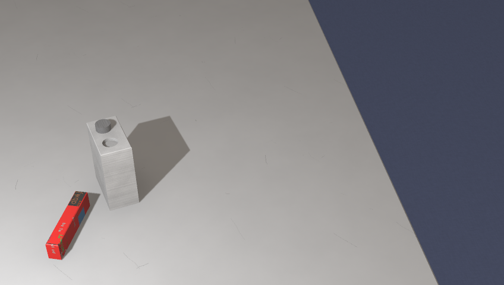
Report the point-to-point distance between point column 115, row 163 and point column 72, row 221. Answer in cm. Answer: 7.5 centimeters
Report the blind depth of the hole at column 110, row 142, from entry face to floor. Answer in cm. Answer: 0.4 centimeters
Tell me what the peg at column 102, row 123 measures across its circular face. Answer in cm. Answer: 1.7 centimeters
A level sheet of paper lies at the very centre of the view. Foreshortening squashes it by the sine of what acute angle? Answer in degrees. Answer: 37 deg
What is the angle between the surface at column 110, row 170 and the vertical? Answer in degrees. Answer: 0 deg
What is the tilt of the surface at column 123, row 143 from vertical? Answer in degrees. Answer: 90 deg
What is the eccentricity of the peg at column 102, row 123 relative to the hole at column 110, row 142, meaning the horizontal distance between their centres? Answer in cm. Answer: 2.7 centimeters
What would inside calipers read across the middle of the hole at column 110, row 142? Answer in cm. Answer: 1.7 centimeters
